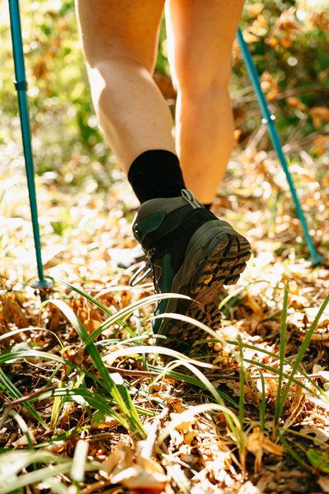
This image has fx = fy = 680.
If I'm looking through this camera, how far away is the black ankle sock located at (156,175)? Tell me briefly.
It's roughly 107.0 cm from the lens.
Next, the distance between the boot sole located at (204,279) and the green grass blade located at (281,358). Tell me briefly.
Roughly 18.1 cm in a straight line.
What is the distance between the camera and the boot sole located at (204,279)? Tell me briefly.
Close to 102.1 cm.
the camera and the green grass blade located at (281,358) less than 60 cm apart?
no
